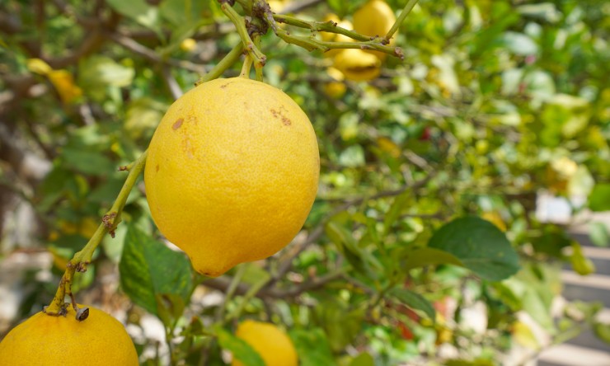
Measured from the camera, the green leaf located at [478, 247] is 47.9 cm away.
The distance between the lens and the ripe yellow lemon located at [232, 173] is 33.3 cm.
The picture puts the lemon stem located at [94, 240] at a depth of 34.4 cm.
From where the picture was taken, pixel [242, 194] is about 33.5 cm away.
A string stretched from the green leaf located at [478, 247] to pixel [242, 194] would measure 19.5 cm.
The ripe yellow lemon located at [232, 173] lies at a distance from the lemon stem located at [94, 240] of about 6.6 cm.
Measured point to point, pixel [266, 164] and pixel [276, 129] are 1.5 cm apart.
